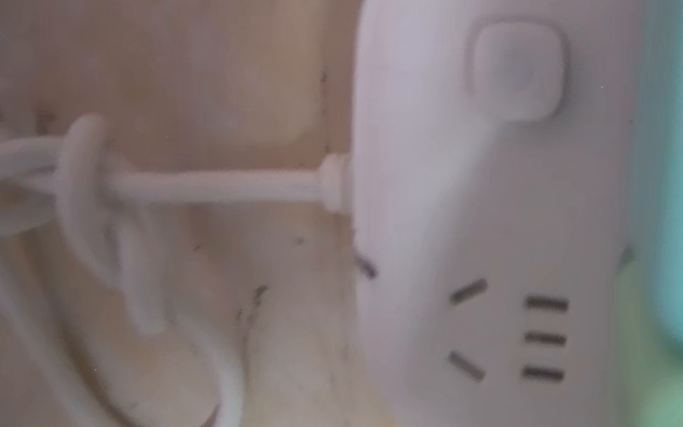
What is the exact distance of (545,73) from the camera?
0.279 feet

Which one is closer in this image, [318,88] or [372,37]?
[372,37]

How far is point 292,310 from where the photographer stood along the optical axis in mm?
155

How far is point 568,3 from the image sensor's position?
0.082 m

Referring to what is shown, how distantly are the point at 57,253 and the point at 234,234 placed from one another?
53mm

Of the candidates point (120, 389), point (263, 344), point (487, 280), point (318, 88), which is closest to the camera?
point (487, 280)

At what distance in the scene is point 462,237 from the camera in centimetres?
9.8

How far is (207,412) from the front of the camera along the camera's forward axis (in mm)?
174

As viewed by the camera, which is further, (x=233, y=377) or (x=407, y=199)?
(x=233, y=377)

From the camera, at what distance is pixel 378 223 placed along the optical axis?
0.345ft

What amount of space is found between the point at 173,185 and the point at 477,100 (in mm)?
78

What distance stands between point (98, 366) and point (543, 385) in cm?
13.2

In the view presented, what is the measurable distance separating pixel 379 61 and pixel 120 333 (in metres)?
0.115

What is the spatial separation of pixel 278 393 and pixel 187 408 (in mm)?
28

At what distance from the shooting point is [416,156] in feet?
0.324

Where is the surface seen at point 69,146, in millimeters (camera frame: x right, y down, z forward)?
(-52, -13, 139)

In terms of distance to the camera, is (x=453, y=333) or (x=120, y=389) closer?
(x=453, y=333)

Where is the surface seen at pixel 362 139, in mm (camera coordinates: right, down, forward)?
(5, -12, 104)

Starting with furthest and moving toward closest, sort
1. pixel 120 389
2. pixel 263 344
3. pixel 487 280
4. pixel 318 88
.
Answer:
pixel 120 389 → pixel 263 344 → pixel 318 88 → pixel 487 280

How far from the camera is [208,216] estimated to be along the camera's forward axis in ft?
0.522

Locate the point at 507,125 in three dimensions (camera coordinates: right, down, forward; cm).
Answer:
(2.7, -1.4, 9.0)

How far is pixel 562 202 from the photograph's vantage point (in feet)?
0.293
